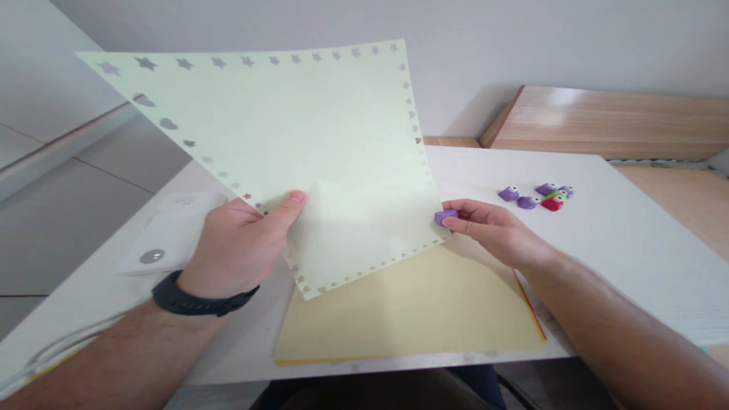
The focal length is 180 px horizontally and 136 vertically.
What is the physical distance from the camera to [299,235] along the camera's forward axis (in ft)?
0.731

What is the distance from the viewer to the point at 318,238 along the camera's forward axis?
0.224 meters

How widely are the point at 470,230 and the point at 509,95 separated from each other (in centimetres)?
105.0

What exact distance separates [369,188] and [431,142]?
0.878 metres

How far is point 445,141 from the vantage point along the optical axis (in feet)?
3.041

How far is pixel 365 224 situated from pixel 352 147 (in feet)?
0.387

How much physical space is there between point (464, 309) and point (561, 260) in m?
0.142

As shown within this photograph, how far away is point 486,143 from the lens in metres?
0.857

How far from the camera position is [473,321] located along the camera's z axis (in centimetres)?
20.7

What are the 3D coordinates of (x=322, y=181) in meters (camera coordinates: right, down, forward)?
(-0.045, -0.034, 0.215)

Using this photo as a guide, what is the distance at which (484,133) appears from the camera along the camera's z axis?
870 millimetres

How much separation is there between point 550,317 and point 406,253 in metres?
0.216

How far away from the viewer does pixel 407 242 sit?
0.241m

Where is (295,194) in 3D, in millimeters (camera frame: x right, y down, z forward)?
(-71, -15, 212)

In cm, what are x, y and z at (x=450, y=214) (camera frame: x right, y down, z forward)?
(11.7, 1.6, 23.0)

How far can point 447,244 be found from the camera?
26.9 cm

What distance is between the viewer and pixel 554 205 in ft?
0.959

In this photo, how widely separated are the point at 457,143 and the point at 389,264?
3.307 ft
